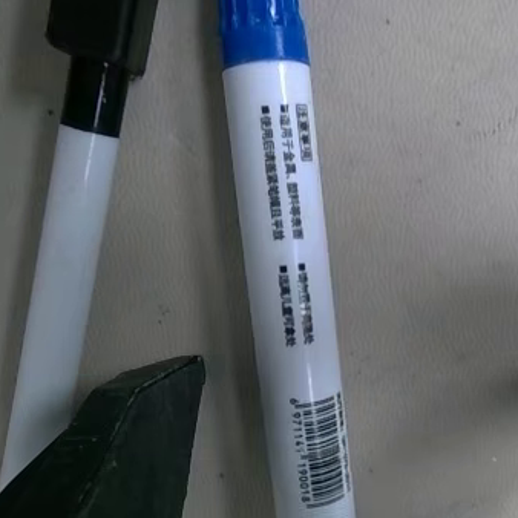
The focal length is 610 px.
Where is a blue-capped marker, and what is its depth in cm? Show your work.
Location: (287, 262)
Edges: (246, 283), (330, 275)
Size in the image = √((330 - 246)² + (283 - 275)²) = 84 px
Real size ≈ 1.3 cm
Distance = focal length × real size / size in the image = 610 × 1.3 / 84 = 9.4 cm
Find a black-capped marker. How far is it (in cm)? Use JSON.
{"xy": [72, 226], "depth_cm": 9.1}
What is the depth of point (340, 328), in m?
0.109
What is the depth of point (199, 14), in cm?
9.5
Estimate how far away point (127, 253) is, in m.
0.103
